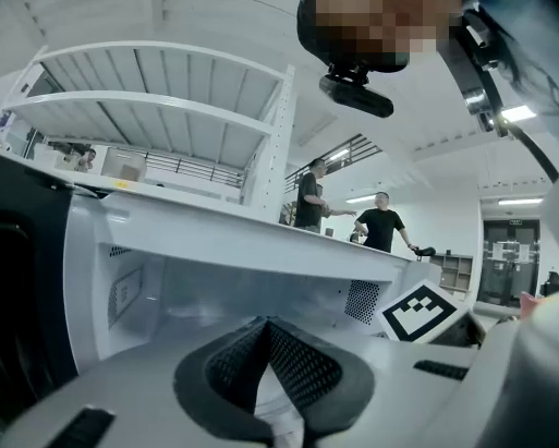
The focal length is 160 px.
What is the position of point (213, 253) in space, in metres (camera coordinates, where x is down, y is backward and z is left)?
(0.017, -0.088, 0.038)

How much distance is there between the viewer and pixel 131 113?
0.59 meters

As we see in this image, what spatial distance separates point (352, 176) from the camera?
3.86m

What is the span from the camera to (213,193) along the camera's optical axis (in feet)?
18.52

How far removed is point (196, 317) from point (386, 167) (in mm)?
3957

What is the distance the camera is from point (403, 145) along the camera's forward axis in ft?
7.43

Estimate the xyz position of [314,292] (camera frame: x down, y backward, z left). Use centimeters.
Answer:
(13.2, -30.1, -6.9)

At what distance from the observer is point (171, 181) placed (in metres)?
5.01

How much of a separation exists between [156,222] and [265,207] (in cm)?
62.8

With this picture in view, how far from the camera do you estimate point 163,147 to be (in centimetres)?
97.2

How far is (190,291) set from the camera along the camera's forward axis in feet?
0.98

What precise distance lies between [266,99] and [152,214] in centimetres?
126.1

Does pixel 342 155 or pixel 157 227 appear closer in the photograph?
pixel 157 227

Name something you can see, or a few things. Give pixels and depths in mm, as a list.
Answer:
- microwave stand white shelving (191, 101): 587 mm

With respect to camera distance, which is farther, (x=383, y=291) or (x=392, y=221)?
(x=392, y=221)

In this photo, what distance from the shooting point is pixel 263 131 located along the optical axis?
0.72 meters

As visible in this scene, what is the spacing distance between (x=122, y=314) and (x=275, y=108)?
3.393 ft

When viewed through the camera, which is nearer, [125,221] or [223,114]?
[125,221]
